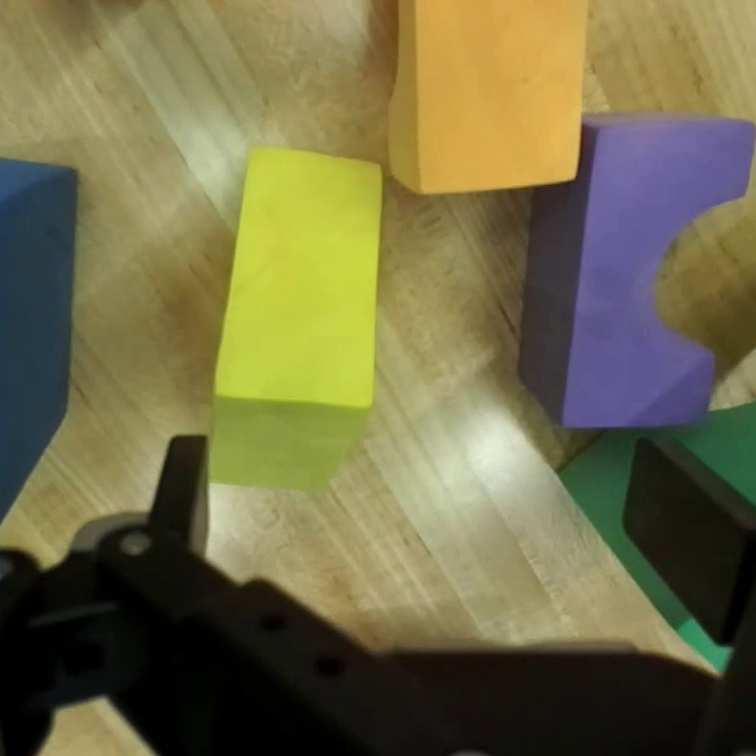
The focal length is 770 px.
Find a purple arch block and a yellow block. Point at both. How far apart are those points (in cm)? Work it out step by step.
Purple arch block: pixel (614, 374), depth ≈ 19.5 cm
Yellow block: pixel (297, 342), depth ≈ 18.7 cm
Gap in the image plane ≈ 8.1 cm
Depth gap = 19.5 - 18.7 = 0.8 cm
Distance = √(gap in the image plane² + depth gap²) = √(8.1² + 0.8²) = 8.1 cm
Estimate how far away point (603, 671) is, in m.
0.09
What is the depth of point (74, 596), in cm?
11.0
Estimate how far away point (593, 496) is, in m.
0.23
